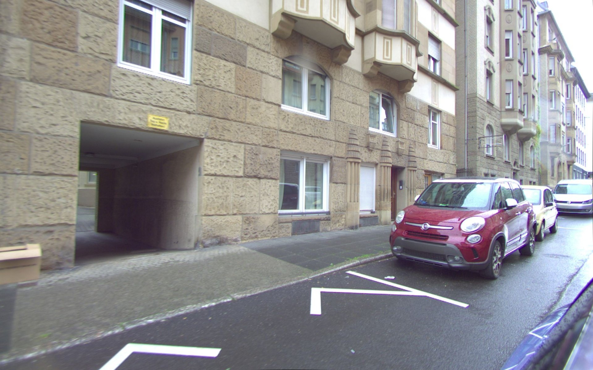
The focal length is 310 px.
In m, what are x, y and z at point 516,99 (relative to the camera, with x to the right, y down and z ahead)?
(14.68, -5.19, 20.11)

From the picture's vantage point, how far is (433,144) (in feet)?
46.0

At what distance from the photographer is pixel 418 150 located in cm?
1271

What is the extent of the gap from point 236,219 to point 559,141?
36.7 m

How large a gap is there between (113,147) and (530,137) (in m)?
28.1

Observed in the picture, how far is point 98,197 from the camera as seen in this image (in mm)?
13244

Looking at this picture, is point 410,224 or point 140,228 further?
point 140,228

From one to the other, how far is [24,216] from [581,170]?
59163 mm

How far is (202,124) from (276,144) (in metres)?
2.00

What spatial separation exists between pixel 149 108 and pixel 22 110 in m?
1.84

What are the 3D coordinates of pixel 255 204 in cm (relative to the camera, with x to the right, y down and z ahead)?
(-89, 54, 742)

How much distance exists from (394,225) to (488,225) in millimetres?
1527

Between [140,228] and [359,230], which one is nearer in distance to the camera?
[359,230]

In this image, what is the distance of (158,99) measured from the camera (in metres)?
5.95

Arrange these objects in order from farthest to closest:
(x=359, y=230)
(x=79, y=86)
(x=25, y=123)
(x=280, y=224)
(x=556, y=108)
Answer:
(x=556, y=108)
(x=359, y=230)
(x=280, y=224)
(x=79, y=86)
(x=25, y=123)

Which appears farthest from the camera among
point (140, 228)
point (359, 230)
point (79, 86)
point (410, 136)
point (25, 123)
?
point (410, 136)

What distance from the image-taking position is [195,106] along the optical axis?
6430mm

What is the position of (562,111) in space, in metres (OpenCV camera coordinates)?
(27.31, -6.78, 30.99)

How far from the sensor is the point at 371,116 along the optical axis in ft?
37.7

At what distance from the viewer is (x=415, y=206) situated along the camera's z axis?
590 centimetres

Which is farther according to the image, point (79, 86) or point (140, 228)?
point (140, 228)

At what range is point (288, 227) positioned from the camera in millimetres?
8053

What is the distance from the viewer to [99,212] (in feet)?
43.5
